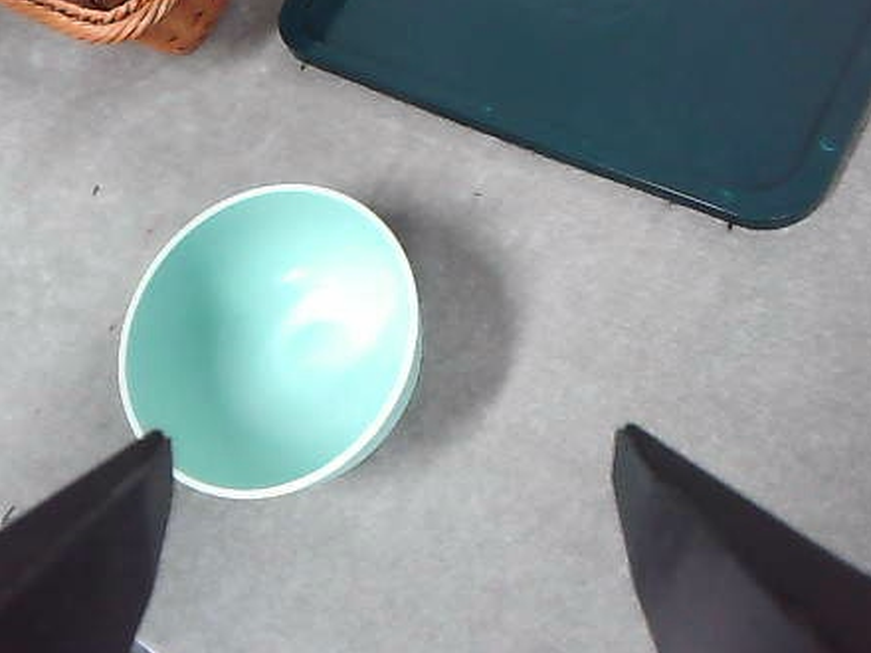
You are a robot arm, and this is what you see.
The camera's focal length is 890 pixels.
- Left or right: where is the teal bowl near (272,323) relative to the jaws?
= left
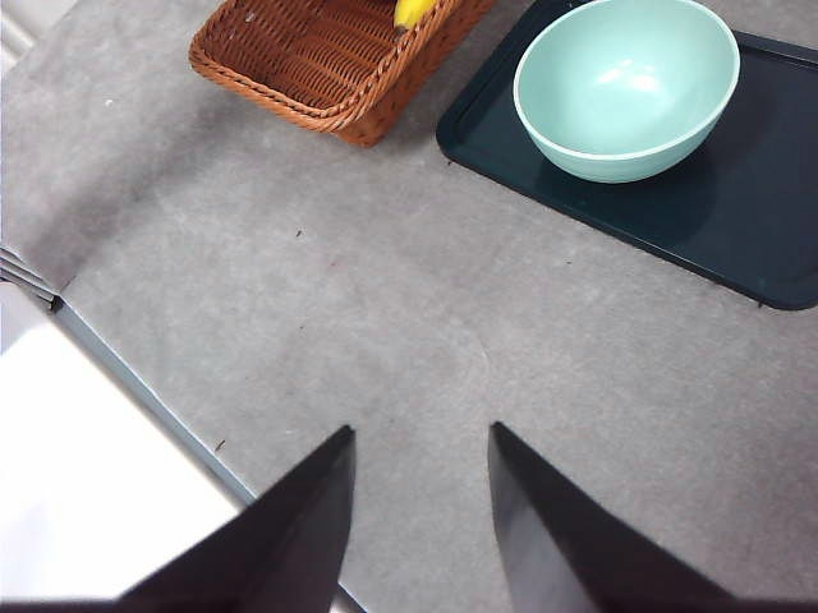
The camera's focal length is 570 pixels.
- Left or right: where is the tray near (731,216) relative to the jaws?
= right
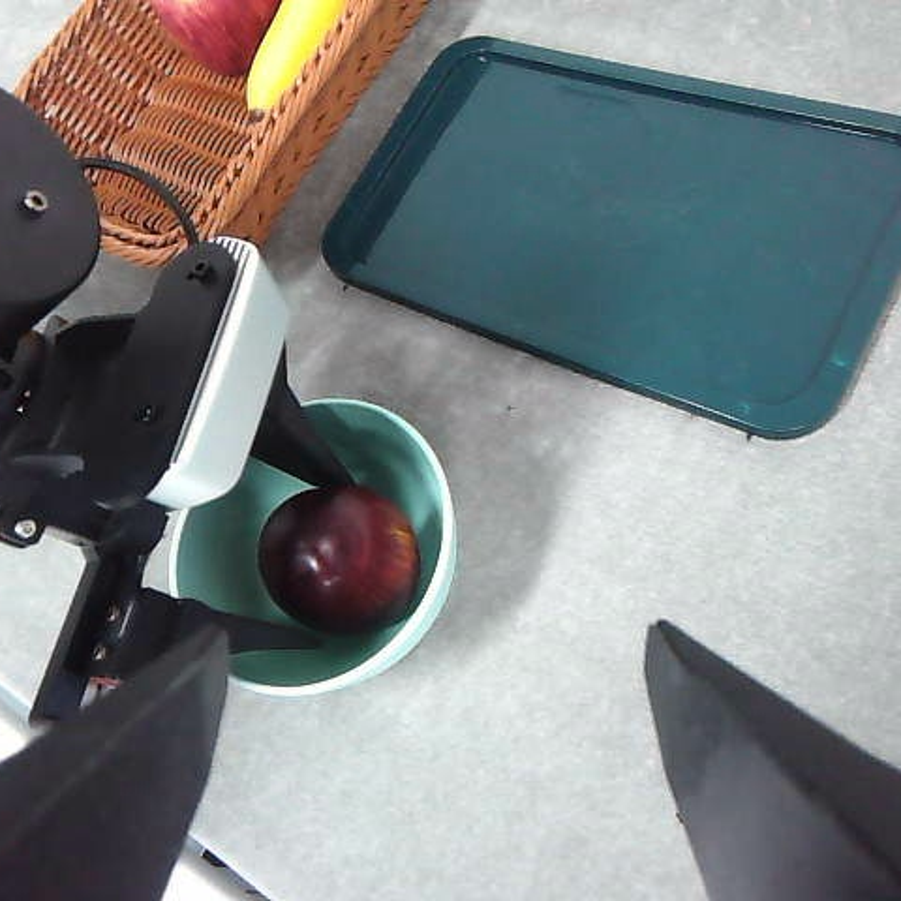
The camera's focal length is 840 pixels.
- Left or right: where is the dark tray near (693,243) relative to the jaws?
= right
